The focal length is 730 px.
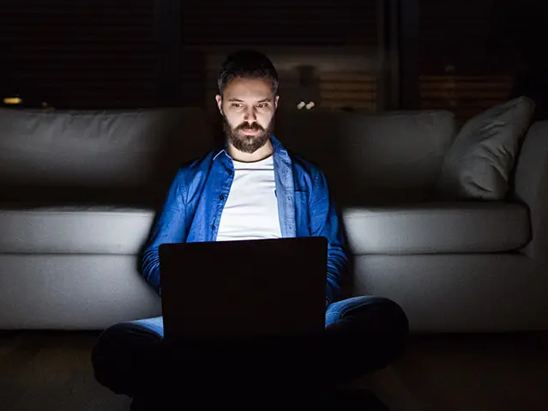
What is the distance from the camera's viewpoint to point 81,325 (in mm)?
2219

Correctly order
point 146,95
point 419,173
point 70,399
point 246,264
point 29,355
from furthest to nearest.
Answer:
point 146,95, point 419,173, point 29,355, point 70,399, point 246,264

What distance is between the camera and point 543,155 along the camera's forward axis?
227 cm

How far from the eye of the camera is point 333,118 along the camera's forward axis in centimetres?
294

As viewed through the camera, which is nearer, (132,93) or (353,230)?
(353,230)

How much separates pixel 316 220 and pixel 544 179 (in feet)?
2.81

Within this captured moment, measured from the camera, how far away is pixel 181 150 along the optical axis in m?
2.84

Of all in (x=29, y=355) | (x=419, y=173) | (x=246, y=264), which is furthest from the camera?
(x=419, y=173)

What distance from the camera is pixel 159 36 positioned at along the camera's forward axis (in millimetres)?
4249

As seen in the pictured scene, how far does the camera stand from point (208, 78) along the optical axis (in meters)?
4.37

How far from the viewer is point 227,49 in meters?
4.41

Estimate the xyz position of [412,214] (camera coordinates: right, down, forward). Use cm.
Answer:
(42, 3, 223)

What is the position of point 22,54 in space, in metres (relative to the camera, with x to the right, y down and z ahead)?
(-1.55, -0.93, 4.42)

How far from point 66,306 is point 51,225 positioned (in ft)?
0.83

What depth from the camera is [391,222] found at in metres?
2.22

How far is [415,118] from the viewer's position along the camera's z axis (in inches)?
115

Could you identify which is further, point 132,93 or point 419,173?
point 132,93

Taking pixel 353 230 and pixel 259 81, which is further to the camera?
pixel 353 230

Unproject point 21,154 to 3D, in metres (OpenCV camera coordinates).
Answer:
(-0.98, -0.20, 2.79)

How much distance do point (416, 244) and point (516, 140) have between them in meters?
0.55

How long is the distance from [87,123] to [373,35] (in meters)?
2.22

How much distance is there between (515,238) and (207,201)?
3.35 ft

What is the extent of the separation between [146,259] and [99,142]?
3.86ft
